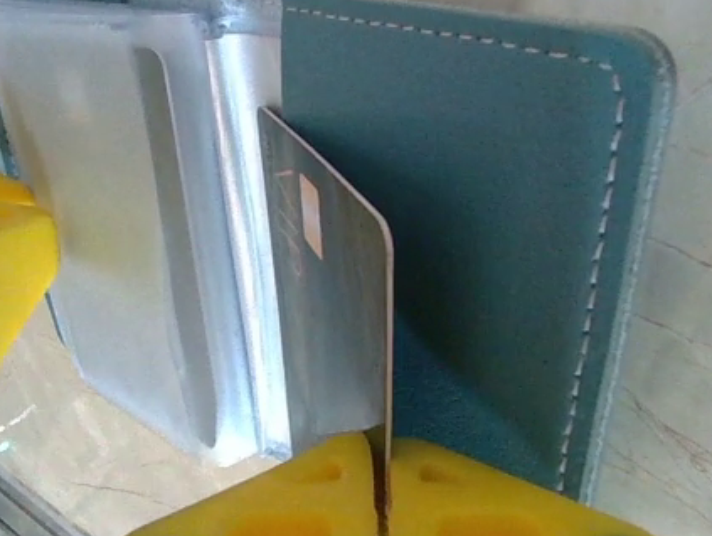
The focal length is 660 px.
Pixel (x=423, y=361) sits 3.8 inches from the camera.
Looking through the camera, pixel (x=59, y=206) is about 5.7 inches away.
Pixel (x=709, y=164) sits 3.0 inches from the camera.
The photo places pixel (x=672, y=262) at a depth of 3.3 inches.
From where the picture was taken, pixel (x=266, y=393) is about 5.3 inches away.
Pixel (x=324, y=504) lies at roughly 2.9 inches from the camera.
The distance between the camera and pixel (x=393, y=186) comes out to 3.5 inches.
